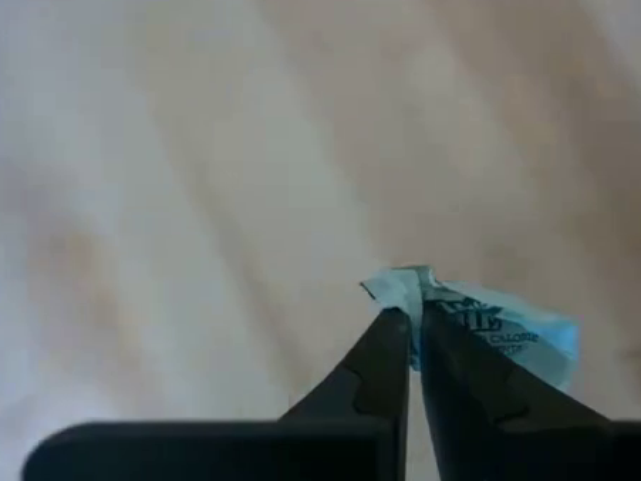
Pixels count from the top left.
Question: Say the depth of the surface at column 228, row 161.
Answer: ~5.8 inches

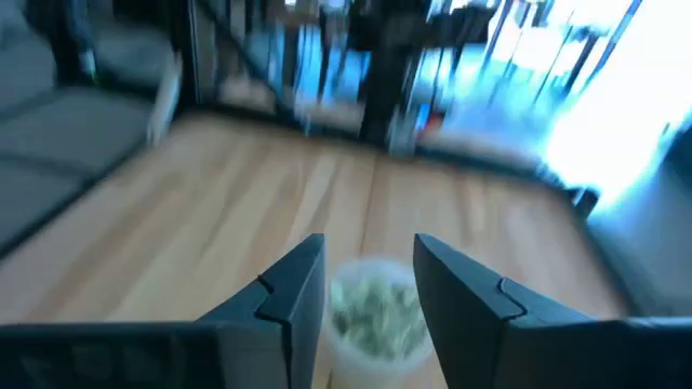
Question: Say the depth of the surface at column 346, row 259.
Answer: ~17.4 inches

